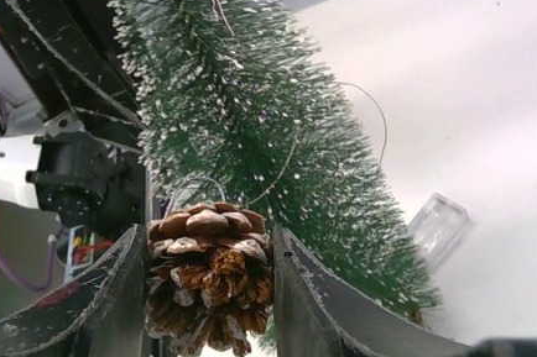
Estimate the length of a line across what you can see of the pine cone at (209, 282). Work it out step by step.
True size ≈ 3.8 cm
Opposite edges: (208, 344), (212, 204)
Size in pixels = √((212 − 208)² + (344 − 204)²) = 140 px
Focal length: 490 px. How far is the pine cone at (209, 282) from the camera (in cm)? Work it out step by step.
Depth = focal length × true size / size in pixels = 490 × 3.8 / 140 = 13.3 cm
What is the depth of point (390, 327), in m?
0.078
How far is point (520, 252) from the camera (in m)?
0.405
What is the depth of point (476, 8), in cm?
53.9
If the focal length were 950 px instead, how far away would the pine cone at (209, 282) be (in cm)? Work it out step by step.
Depth = focal length × true size / size in pixels = 950 × 3.8 / 140 = 25.8 cm
